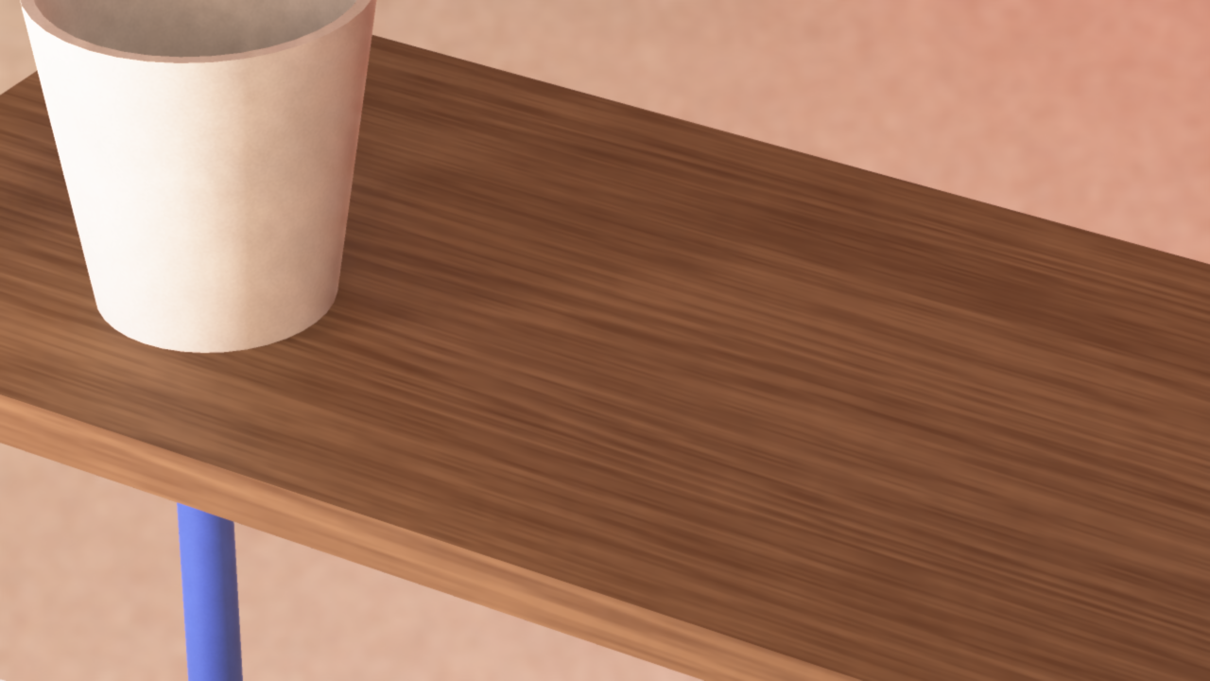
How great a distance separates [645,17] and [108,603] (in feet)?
2.683

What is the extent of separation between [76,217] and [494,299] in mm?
99

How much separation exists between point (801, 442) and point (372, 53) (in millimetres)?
214

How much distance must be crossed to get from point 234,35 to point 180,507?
9.93 inches

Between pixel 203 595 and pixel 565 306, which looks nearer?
pixel 565 306

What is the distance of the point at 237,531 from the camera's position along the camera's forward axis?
8.543ft

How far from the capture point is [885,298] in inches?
40.03

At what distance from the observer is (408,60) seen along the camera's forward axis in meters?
1.121

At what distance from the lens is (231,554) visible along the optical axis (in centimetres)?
125.1

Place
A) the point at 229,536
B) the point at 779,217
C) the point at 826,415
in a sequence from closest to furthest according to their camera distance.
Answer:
the point at 826,415 → the point at 779,217 → the point at 229,536

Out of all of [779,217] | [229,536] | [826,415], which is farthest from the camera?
[229,536]

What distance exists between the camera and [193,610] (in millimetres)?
1258

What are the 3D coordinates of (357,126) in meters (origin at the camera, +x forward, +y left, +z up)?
(0.992, 0.056, 0.049)

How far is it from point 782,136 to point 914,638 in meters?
2.138

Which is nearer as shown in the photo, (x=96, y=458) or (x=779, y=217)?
(x=96, y=458)

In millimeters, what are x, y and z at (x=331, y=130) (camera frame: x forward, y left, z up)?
(976, 61, 47)

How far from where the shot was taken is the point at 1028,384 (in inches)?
38.73

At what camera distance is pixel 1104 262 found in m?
1.031

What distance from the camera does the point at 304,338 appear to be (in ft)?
3.288

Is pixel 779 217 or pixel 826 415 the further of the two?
pixel 779 217

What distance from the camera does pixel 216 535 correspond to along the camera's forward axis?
1.244 metres

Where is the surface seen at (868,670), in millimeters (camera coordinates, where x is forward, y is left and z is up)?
(889, -54, -67)

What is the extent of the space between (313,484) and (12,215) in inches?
5.66
